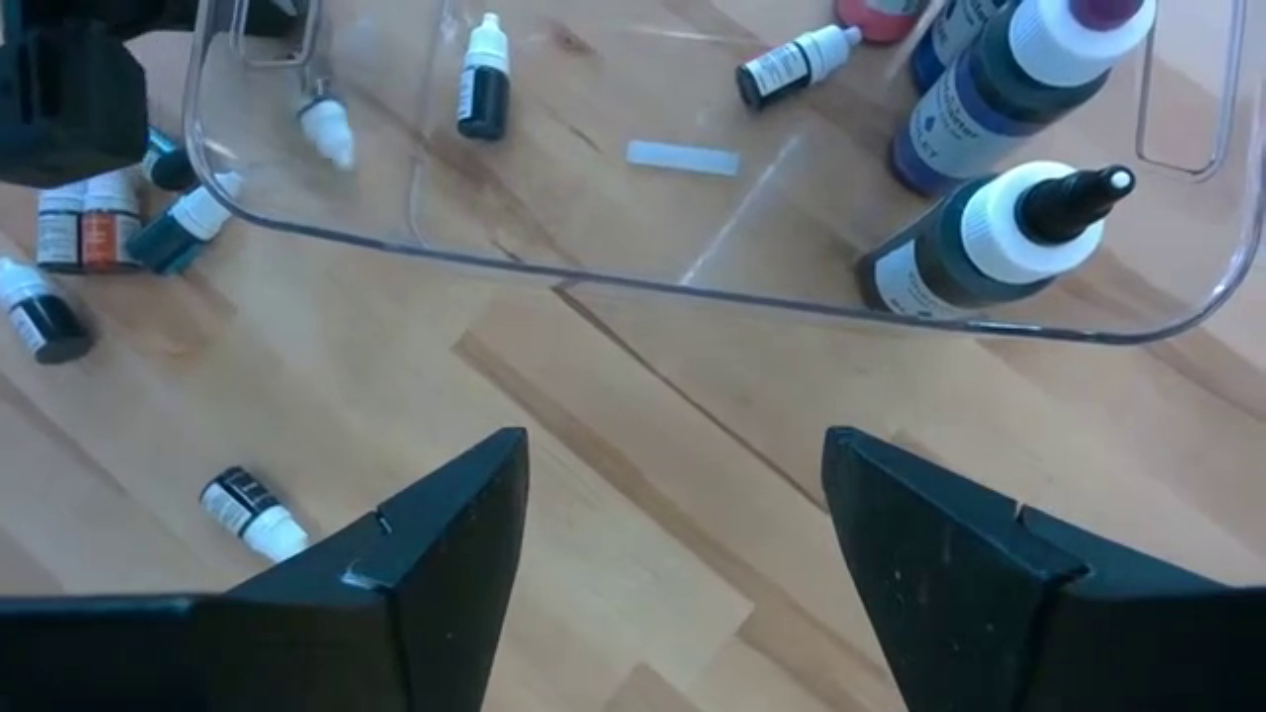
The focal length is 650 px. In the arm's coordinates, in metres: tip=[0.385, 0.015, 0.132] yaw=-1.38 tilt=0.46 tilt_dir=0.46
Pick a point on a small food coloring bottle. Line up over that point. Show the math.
Small food coloring bottle: at (240, 503)
Where the gripper would land: (704, 431)
Gap right in the image ~ -0.179 m
Gap up in the image ~ -0.029 m
Image right, in the arm's axes = (cos(yaw), sin(yaw)) = (cos(-1.38), sin(-1.38)) = (0.190, -0.982)
Image up, in the arm's axes = (-sin(yaw), cos(yaw)) = (0.982, 0.190)
Move = gap right * image right + gap up * image up = -0.179 * (0.190, -0.982) + (-0.029) * (0.982, 0.190) = (-0.062, 0.170) m
Goal = tip + move = (0.385, 0.015) + (-0.062, 0.170) = (0.323, 0.185) m
Distance to move = sqrt((-0.062)**2 + 0.170**2) = 0.181 m
Lined up before the move (within 0.02 m)? 0.181 >= 0.02, so no
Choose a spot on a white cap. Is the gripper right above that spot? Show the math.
White cap: at (1065, 52)
Where the gripper would land: (704, 431)
Gap right in the image ~ 0.089 m
Gap up in the image ~ 0.095 m
Image right, in the arm's axes = (cos(yaw), sin(yaw)) = (cos(-1.38), sin(-1.38)) = (0.190, -0.982)
Image up, in the arm's axes = (-sin(yaw), cos(yaw)) = (0.982, 0.190)
Move = gap right * image right + gap up * image up = 0.089 * (0.190, -0.982) + 0.095 * (0.982, 0.190) = (0.110, -0.069) m
Goal = tip + move = (0.385, 0.015) + (0.110, -0.069) = (0.495, -0.054) m
Distance to move = sqrt(0.110**2 + (-0.069)**2) = 0.130 m
Lined up (within 0.02 m)? 0.130 >= 0.02, so no
